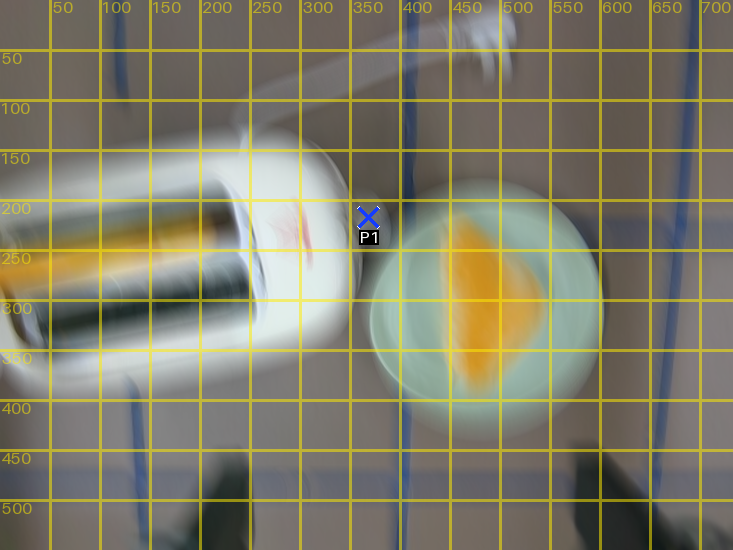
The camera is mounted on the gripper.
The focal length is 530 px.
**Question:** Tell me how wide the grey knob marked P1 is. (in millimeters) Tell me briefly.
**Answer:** Just about 22 mm.

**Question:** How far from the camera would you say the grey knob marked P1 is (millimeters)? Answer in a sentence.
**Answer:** The grey knob marked P1 sits about 325 mm away.

